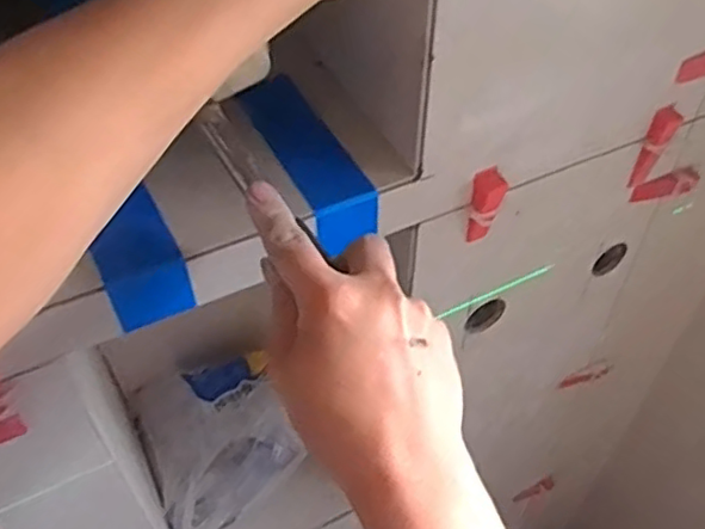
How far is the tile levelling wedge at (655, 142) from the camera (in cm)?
58.6
